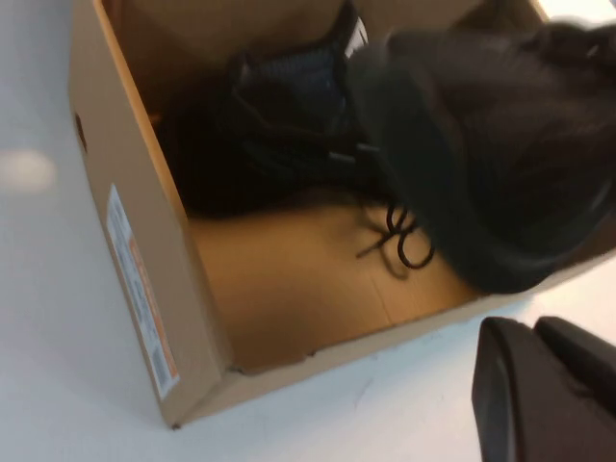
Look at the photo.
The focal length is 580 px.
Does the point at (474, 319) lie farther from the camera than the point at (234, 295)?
Yes.
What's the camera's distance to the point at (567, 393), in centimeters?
About 8.1 cm.
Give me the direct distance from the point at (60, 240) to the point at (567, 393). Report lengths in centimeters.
Best guess: 33.7 cm.
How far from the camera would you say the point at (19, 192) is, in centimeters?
I'd estimate 36.4 cm.
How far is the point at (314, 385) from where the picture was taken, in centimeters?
The depth is 38.3 cm.
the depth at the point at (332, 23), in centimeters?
About 37.2 cm from the camera.
